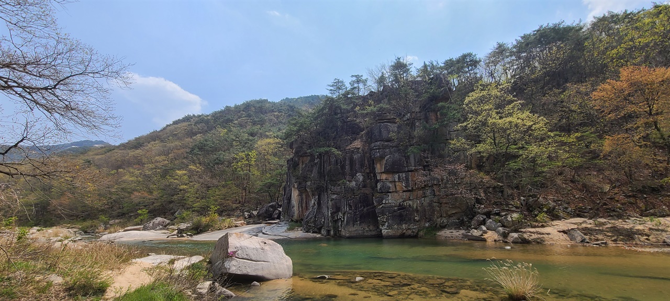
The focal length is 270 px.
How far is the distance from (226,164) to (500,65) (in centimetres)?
4011

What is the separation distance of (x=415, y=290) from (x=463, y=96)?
76.0ft

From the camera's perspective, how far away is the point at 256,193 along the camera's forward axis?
128 feet

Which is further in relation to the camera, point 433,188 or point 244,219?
point 244,219

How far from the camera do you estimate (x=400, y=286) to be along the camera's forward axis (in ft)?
25.8

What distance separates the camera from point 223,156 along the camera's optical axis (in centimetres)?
4128

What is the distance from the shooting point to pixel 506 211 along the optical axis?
18266mm

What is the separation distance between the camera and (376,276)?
9.17m

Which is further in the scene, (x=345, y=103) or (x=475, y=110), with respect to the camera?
(x=345, y=103)

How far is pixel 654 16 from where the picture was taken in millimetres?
20906

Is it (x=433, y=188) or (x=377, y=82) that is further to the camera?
(x=377, y=82)

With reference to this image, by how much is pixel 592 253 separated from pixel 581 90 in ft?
55.7

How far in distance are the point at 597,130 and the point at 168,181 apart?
48951 millimetres

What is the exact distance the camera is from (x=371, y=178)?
2438 centimetres

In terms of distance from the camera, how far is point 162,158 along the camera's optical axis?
4831 centimetres

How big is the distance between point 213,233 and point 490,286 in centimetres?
2310

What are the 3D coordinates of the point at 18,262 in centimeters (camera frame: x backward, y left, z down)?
(-456, 542, 192)

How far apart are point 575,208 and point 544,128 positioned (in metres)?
5.40

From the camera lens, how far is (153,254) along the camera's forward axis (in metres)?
11.2

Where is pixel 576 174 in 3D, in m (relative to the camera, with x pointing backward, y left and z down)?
(-18.80, -16.98, 1.71)

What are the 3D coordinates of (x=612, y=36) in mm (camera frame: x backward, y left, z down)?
(-23891, -24867, -10195)

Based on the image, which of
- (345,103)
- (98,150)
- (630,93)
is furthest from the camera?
(98,150)

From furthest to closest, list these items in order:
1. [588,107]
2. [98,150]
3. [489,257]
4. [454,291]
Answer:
1. [98,150]
2. [588,107]
3. [489,257]
4. [454,291]
